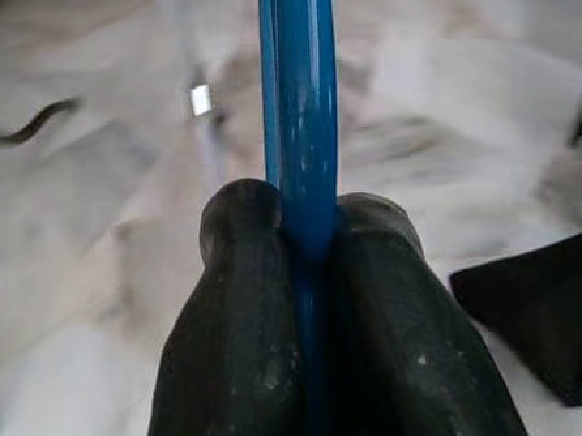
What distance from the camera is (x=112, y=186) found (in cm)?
90.1

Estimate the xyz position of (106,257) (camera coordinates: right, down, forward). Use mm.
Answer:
(-296, 64, 837)

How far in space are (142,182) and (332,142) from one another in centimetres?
87.1

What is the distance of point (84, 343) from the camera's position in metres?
0.775

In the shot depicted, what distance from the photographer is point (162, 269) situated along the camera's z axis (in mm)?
832

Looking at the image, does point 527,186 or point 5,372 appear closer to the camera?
point 5,372

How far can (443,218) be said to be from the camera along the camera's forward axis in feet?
2.885

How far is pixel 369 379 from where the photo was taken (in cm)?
6.2

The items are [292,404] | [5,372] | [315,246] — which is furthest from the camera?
[5,372]

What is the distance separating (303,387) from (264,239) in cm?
2.3

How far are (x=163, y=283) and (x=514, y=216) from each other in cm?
57.7

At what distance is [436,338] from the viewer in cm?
6.2

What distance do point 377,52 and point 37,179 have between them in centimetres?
70.0

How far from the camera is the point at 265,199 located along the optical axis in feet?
0.282

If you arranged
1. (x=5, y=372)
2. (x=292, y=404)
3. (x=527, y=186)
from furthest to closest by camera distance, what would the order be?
(x=527, y=186) > (x=5, y=372) > (x=292, y=404)

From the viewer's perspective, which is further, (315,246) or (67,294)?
(67,294)

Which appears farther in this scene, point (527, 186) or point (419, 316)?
point (527, 186)

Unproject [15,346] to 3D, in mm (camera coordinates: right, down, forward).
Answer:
(-408, 190, 771)

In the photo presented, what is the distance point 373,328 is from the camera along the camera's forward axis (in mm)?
64

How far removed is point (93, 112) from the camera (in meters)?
0.982

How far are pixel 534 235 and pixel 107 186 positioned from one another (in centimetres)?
71.2

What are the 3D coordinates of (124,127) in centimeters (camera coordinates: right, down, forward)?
(-31.1, -16.9, 96.6)

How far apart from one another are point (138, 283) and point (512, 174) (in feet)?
2.133
